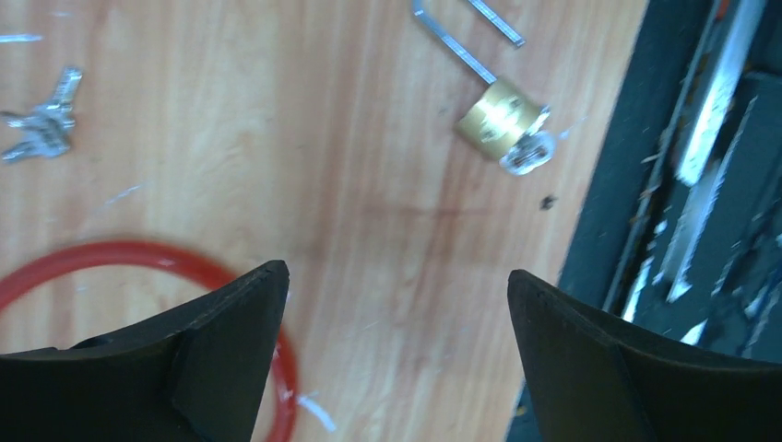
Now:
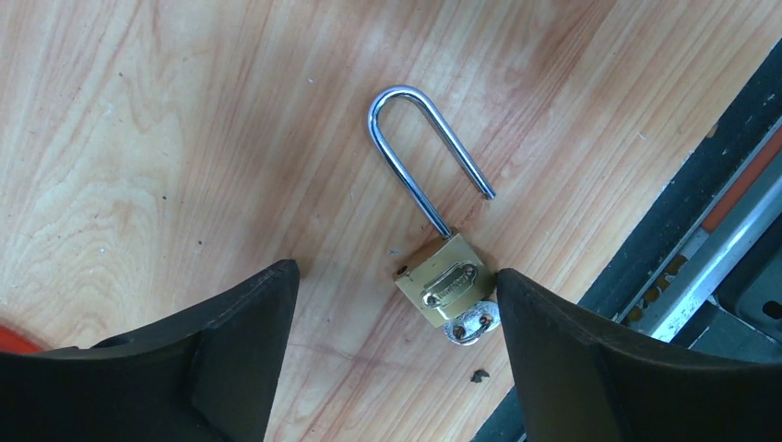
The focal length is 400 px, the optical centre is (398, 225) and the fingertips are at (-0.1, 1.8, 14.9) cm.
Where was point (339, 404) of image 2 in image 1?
[437, 260]
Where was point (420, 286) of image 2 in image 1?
[476, 125]
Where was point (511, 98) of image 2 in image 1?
out of view
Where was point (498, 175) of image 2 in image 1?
[506, 17]
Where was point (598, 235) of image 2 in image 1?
[609, 41]
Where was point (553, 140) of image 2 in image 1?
out of view
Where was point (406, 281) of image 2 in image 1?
[463, 122]
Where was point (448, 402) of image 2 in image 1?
[529, 236]
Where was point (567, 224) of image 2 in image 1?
[576, 41]
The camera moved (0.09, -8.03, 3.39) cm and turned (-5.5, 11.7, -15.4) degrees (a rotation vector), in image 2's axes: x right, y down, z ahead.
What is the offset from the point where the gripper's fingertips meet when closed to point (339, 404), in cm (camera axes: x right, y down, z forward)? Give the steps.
Same point in image 1: (437, 260)
Lens distortion: small
With the camera's turn undone = (437, 260) rotated by (5.5, -11.7, 15.4) degrees = (350, 220)
Parallax in y = 220 - 404 = -184 px
Pixels from centre = 220 - 225 = -5 px
Depth = (focal length * move down - pixels from centre * move ahead) / parallax = (400 * (-8.03) - (-5) * 3.39) / (-184) = (-3212 - (-16.95)) / (-184) = -3195.05 / (-184) = 17.4 cm
Right of the camera = (x - centre x) * depth / focal length = (339 - 398) * 17.4 / 400 = -2.6 cm
Down from the camera = (y - centre y) * depth / focal length = (404 - 225) * 17.4 / 400 = 7.8 cm
From the fingertips = (right, down, depth) - fingertips = (-2.6, 7.8, 17.4) - (-0.1, 1.8, 14.9) = (-2.5, 6.0, 2.5) cm
Would the fingertips close on that exact spot? no
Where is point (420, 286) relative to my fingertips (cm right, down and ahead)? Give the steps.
Same point in image 1: (476, 125)
Lens distortion: small
With the camera's turn undone = (476, 125) rotated by (5.5, -11.7, 15.4) degrees = (424, 100)
Parallax in y = 100 - 286 = -186 px
Pixels from centre = 100 - 225 = -125 px
Depth = (focal length * move down - pixels from centre * move ahead) / parallax = (400 * (-8.03) - (-125) * 3.39) / (-186) = (-3212 - (-423.75)) / (-186) = -2788.25 / (-186) = 15.0 cm
Right of the camera = (x - centre x) * depth / focal length = (420 - 398) * 15.0 / 400 = 0.8 cm
Down from the camera = (y - centre y) * depth / focal length = (286 - 225) * 15.0 / 400 = 2.3 cm
From the fingertips = (right, down, depth) - fingertips = (0.8, 2.3, 15.0) - (-0.1, 1.8, 14.9) = (0.9, 0.5, 0.1) cm
Would the fingertips close on that exact spot? yes
